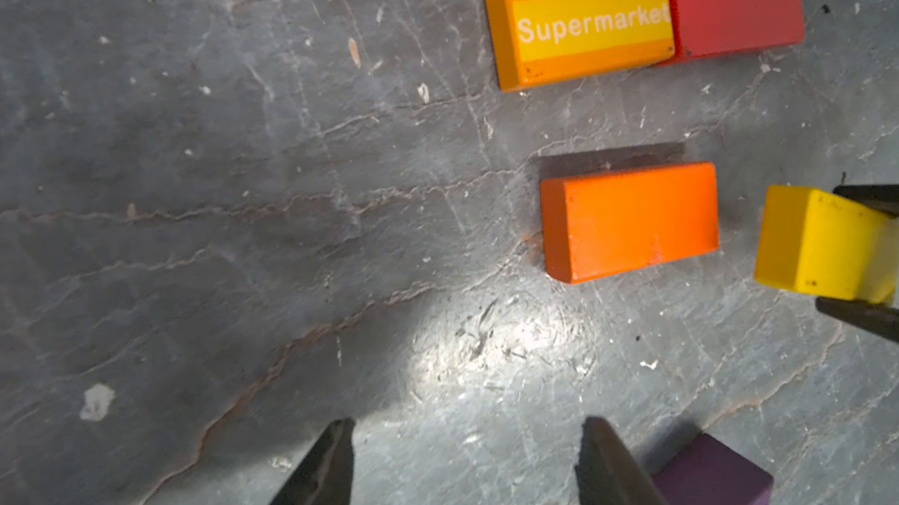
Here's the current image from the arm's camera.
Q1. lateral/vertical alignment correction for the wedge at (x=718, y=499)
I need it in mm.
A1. Right 87 millimetres; down 70 millimetres

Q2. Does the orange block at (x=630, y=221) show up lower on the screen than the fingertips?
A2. No

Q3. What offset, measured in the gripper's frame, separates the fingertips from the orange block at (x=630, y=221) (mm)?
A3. Right 52 millimetres; up 16 millimetres; forward 62 millimetres

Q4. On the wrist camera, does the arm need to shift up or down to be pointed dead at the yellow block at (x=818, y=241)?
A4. Up

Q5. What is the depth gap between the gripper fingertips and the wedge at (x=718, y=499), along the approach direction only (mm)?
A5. 33 millimetres

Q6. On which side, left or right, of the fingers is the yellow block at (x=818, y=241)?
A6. Right

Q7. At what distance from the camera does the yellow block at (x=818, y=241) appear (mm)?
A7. 139 millimetres

